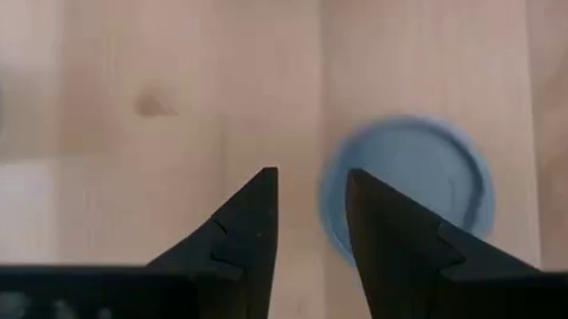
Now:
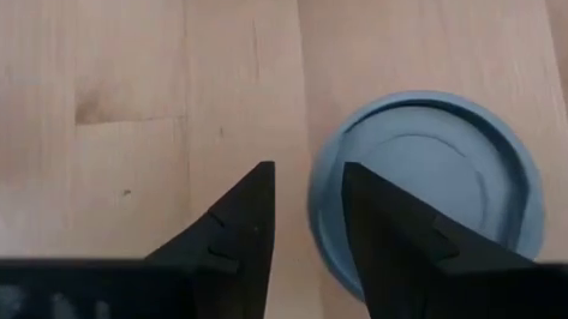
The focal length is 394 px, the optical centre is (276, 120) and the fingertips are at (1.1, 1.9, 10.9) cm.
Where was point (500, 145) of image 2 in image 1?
[468, 159]
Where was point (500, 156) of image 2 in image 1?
[466, 166]
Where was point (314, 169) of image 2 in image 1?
[323, 169]
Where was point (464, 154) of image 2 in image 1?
[438, 163]
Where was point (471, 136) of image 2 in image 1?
[448, 152]
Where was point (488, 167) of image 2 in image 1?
[455, 174]
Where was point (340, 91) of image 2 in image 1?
[349, 104]
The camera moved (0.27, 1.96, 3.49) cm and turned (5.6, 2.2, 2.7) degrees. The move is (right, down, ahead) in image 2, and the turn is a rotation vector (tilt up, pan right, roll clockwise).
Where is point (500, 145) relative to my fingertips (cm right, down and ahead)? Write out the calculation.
Match in image 1: (468, 159)
Lens distortion: small
Without the rotation = (468, 159) rotated by (-5.6, -2.2, -2.7) degrees = (455, 189)
Parallax in x = 455 - 500 = -45 px
Pixels from centre = 455 - 276 = 179 px
Depth = (focal length · move right - pixels from centre · move ahead) / parallax = (394 · 0.27 - 179 · 3.49) / (-45) = (106.38 - 624.71) / (-45) = -518.33 / (-45) = 11.5 cm
Right of the camera = (x - centre x) · depth / focal length = (500 - 276) · 11.5 / 394 = 6.5 cm
Down from the camera = (y - centre y) · depth / focal length = (145 - 120) · 11.5 / 394 = 0.7 cm
From the fingertips = (right, down, depth) - fingertips = (6.5, 0.7, 11.5) - (1.1, 1.9, 10.9) = (5.4, -1.2, 0.6) cm
Between the fingers? no
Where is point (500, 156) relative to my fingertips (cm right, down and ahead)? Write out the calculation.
Match in image 1: (466, 166)
Lens distortion: small
Without the rotation = (466, 166) rotated by (-5.6, -2.2, -2.7) degrees = (453, 196)
Parallax in x = 453 - 500 = -47 px
Pixels from centre = 453 - 276 = 177 px
Depth = (focal length · move right - pixels from centre · move ahead) / parallax = (394 · 0.27 - 177 · 3.49) / (-47) = (106.38 - 617.73) / (-47) = -511.35 / (-47) = 10.9 cm
Right of the camera = (x - centre x) · depth / focal length = (500 - 276) · 10.9 / 394 = 6.2 cm
Down from the camera = (y - centre y) · depth / focal length = (156 - 120) · 10.9 / 394 = 1.0 cm
From the fingertips = (right, down, depth) - fingertips = (6.2, 1.0, 10.9) - (1.1, 1.9, 10.9) = (5.1, -0.9, 0.0) cm
Between the fingers? no
